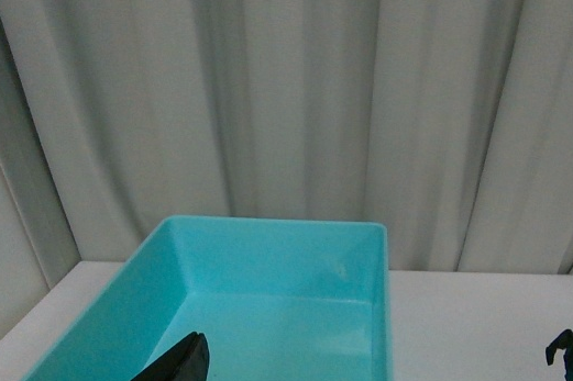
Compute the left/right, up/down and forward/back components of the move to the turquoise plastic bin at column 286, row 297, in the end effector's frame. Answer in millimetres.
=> 69 millimetres left; 240 millimetres down; 334 millimetres forward
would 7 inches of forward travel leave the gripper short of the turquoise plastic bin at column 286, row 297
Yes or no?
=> yes
